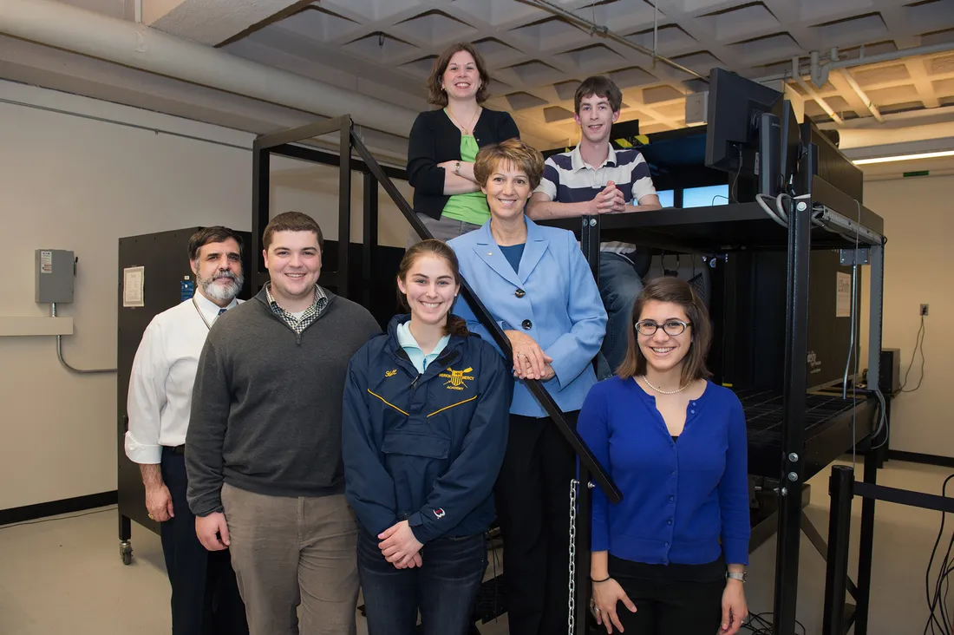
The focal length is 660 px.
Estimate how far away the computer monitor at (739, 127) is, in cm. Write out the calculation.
Edges: (763, 85), (731, 202)
Physical span ≈ 34.8 cm
Span in pixels = sqrt((763 - 731)^2 + (202 - 85)^2) = 121 px
Distance from the camera = focal length * physical span / span in pixels = 660 * 34.8 / 121 = 189.8 cm
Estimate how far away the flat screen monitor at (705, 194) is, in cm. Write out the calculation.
Edges: (682, 198), (728, 194)
Physical span ≈ 26.5 cm
Span in pixels = sqrt((728 - 682)^2 + (198 - 194)^2) = 46 px
Distance from the camera = focal length * physical span / span in pixels = 660 * 26.5 / 46 = 380.2 cm
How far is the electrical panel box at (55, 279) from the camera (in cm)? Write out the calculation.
Edges: (55, 249), (55, 303)
Physical span ≈ 36.8 cm
Span in pixels = 303 - 249 = 54 px
Distance from the camera = focal length * physical span / span in pixels = 660 * 36.8 / 54 = 449.8 cm
